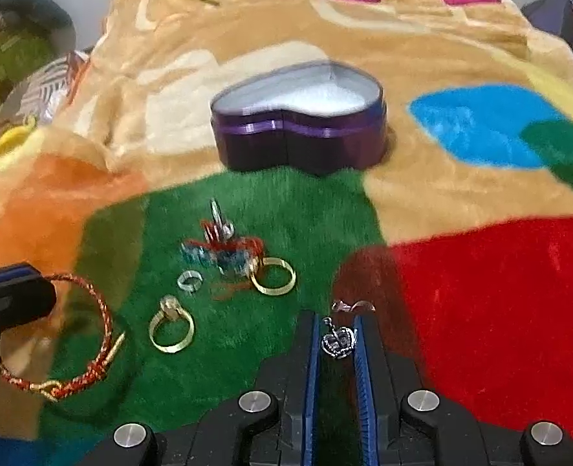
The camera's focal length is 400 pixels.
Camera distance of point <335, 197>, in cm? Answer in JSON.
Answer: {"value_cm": 19.3}
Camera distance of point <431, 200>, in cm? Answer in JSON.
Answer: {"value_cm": 17.4}
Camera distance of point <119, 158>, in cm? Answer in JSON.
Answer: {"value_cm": 26.3}
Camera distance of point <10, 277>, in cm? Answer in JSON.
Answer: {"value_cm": 13.7}
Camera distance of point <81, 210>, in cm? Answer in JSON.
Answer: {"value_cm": 20.7}
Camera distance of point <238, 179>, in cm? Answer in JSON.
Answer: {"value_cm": 22.5}
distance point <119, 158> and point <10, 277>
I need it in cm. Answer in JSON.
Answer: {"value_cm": 14.4}
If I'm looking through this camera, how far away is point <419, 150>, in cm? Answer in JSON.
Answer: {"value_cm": 21.2}
